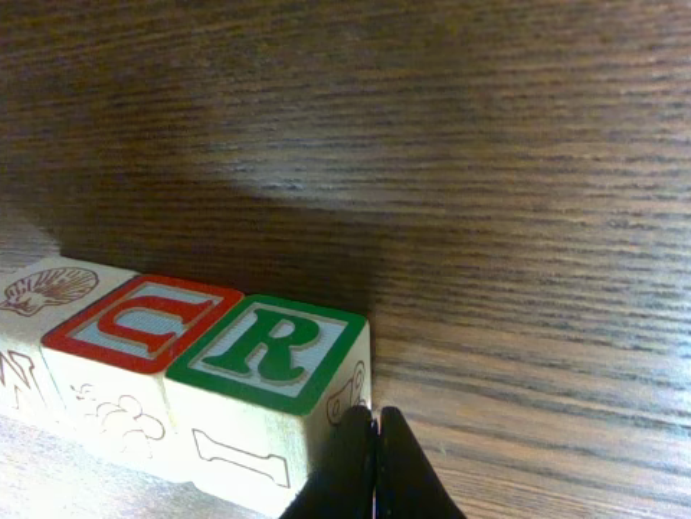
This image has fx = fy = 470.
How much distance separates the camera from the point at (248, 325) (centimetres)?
9.6 cm
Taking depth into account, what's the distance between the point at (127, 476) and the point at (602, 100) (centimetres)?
19.4 cm
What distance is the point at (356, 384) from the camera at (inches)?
3.7 in
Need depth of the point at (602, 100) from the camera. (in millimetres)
65 mm
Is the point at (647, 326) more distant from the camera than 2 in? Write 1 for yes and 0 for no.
1
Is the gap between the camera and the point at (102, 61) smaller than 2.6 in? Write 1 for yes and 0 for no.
0
